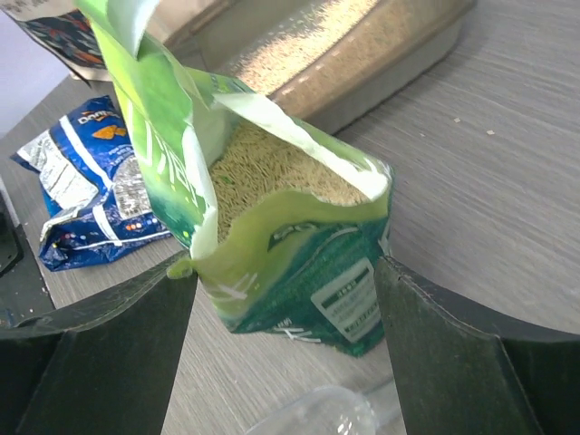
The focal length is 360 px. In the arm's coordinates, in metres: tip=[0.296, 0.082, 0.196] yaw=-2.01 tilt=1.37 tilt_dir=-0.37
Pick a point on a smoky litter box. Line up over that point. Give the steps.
Smoky litter box: pixel (324, 58)
Spot straight below the gripper: (337, 312)
Gap right in the image ≈ 0.004 m
Gap up in the image ≈ 0.225 m
Image right, in the arm's axes = (cos(yaw), sin(yaw)) = (cos(-2.01), sin(-2.01)) = (-0.425, -0.905)
Image up, in the arm's axes = (-sin(yaw), cos(yaw)) = (0.905, -0.425)
Move = gap right × image right + gap up × image up = 0.004 × (-0.425, -0.905) + 0.225 × (0.905, -0.425) = (0.202, -0.099) m
Target = tip + move = (0.296, 0.082) + (0.202, -0.099) = (0.498, -0.017) m
Distance to move = √(0.202² + (-0.099)²) = 0.225 m
Lined up to begin with (within 0.02 m)? 0.225 ≥ 0.02, so no
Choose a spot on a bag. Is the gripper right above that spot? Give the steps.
Bag: pixel (83, 160)
Spot straight below the gripper: (337, 312)
Gap right in the image ≈ -0.345 m
Gap up in the image ≈ 0.233 m
Image right, in the arm's axes = (cos(yaw), sin(yaw)) = (cos(-2.01), sin(-2.01)) = (-0.425, -0.905)
Image up, in the arm's axes = (-sin(yaw), cos(yaw)) = (0.905, -0.425)
Move = gap right × image right + gap up × image up = -0.345 × (-0.425, -0.905) + 0.233 × (0.905, -0.425) = (0.357, 0.213) m
Target = tip + move = (0.296, 0.082) + (0.357, 0.213) = (0.653, 0.295) m
Distance to move = √(0.357² + 0.213²) = 0.416 m
Lined up (within 0.02 m)? 0.416 ≥ 0.02, so no
